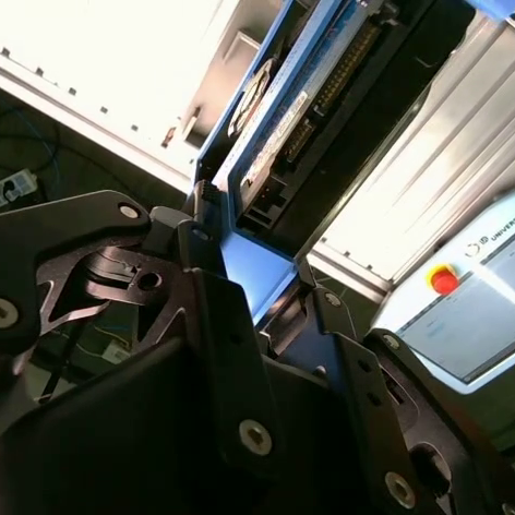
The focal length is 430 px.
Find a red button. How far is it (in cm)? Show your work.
Position in the image: (443, 280)
Edge pixels: (435, 272), (453, 291)
Span in pixels = √((453 - 435)² + (291 - 272)²) = 26 px
Actual span ≈ 3.3 cm
Depth = focal length · actual span / span in pixels = 430 · 3.3 / 26 = 54.6 cm
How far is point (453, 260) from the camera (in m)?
0.541
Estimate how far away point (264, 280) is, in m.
0.135
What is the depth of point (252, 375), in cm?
7.8
